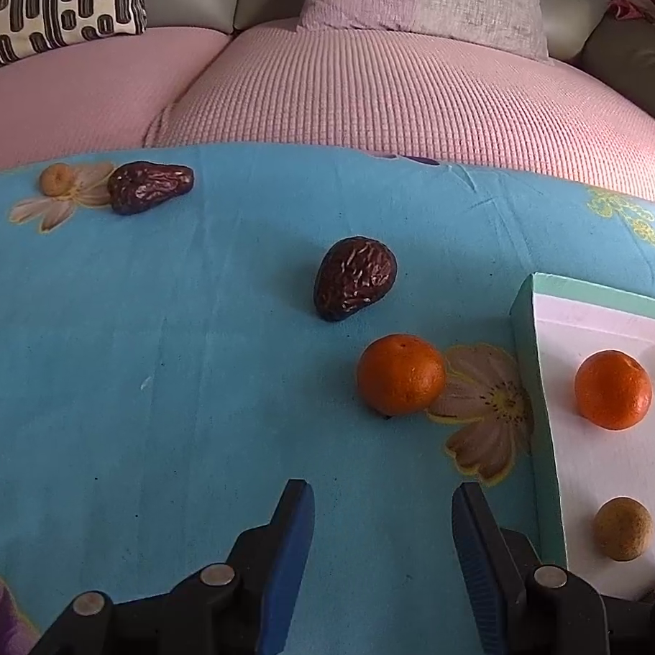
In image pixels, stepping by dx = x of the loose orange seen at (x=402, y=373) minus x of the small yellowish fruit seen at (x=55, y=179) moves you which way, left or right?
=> Right.
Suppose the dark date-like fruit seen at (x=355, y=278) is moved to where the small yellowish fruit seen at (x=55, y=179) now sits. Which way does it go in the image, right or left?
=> Left.
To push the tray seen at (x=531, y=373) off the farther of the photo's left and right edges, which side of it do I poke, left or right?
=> Right.
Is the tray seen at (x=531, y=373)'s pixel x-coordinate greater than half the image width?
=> Yes.
